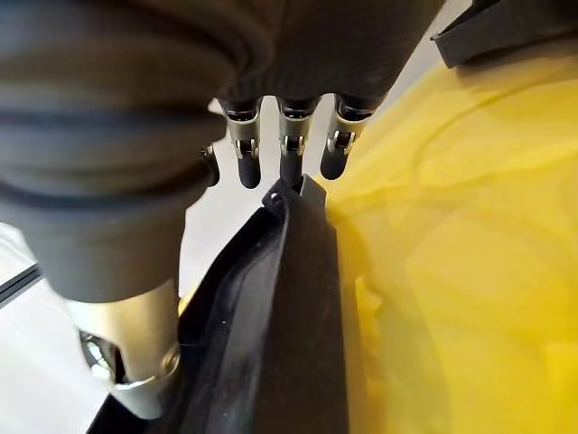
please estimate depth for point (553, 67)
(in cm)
17.8
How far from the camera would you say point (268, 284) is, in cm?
11.6
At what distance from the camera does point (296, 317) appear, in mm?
108
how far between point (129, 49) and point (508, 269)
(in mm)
156
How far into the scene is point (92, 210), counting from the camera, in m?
0.049
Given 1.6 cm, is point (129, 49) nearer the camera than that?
no
